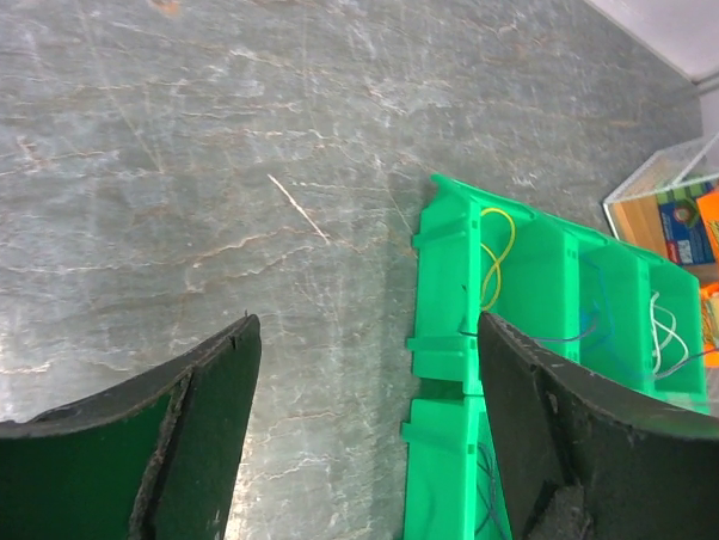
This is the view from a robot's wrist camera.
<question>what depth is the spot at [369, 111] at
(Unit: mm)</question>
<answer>408 mm</answer>
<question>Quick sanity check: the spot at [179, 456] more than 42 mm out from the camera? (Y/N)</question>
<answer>Y</answer>
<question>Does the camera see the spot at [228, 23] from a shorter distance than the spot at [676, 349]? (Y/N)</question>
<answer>Y</answer>
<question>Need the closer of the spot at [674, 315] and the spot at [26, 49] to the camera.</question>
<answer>the spot at [26, 49]</answer>
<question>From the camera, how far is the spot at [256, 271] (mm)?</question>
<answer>337 mm</answer>
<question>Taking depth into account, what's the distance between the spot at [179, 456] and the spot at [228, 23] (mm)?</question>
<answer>347 mm</answer>
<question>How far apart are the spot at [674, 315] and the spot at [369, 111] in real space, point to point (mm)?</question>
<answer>421 mm</answer>
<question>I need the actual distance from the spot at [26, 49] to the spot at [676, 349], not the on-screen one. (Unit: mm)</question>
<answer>645 mm</answer>
